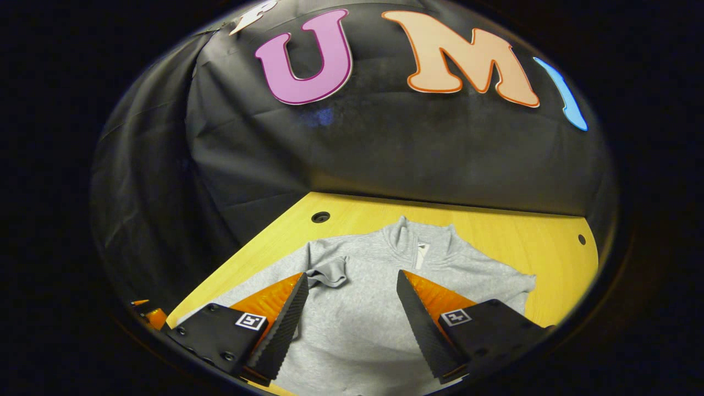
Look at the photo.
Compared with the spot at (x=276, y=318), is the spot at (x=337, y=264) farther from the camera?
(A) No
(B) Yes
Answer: B
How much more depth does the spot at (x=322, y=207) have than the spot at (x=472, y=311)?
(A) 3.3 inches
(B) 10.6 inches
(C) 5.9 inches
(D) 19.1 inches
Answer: D
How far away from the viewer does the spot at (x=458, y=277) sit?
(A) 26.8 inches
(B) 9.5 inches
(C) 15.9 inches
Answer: B
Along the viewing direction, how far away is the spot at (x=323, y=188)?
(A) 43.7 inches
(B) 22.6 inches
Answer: B
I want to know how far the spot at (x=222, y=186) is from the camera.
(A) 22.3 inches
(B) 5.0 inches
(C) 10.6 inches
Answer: A
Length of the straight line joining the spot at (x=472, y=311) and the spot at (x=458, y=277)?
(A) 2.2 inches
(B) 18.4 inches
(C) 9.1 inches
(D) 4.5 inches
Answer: C
